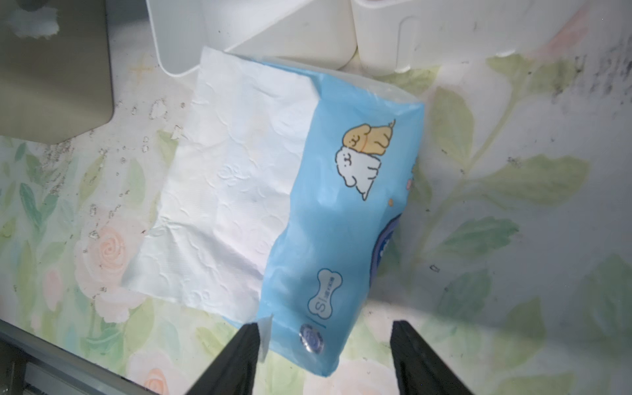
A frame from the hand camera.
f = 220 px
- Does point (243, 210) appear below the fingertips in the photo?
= No.
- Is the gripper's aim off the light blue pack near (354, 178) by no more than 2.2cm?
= No.
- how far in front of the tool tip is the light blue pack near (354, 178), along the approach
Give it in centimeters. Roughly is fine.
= 4
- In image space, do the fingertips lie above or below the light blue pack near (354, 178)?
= Below.
